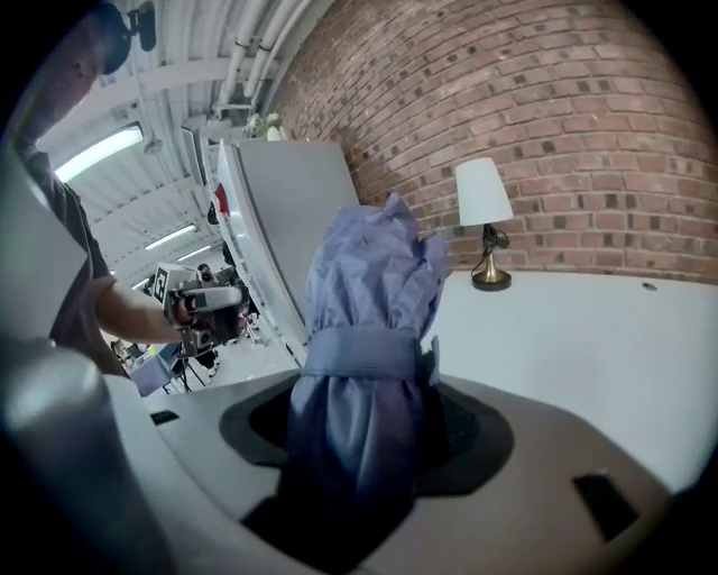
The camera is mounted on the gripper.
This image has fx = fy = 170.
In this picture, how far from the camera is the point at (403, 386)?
8.4cm
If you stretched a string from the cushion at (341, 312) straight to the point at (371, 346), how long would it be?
I can't answer that: there isn't a cushion in the photo.
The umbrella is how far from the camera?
9.7cm
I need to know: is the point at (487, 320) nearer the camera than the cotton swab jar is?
I don't see the cotton swab jar anywhere in the frame.
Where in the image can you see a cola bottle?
I don't see a cola bottle.
